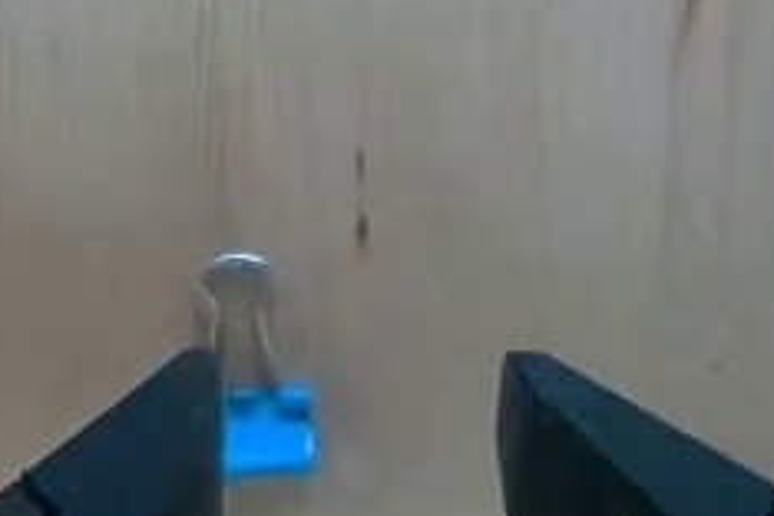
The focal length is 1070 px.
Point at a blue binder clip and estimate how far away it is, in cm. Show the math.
Pixel: (266, 438)
Endpoints: (246, 254), (273, 474)
Span in the image = √((273 − 246)² + (474 − 254)²) = 222 px
True span ≈ 2.5 cm
Depth = focal length × true span ÷ span in the image = 1070 × 2.5 ÷ 222 = 12.0 cm
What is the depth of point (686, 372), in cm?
12.6
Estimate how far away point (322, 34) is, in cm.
12.3
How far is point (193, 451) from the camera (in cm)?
8.5
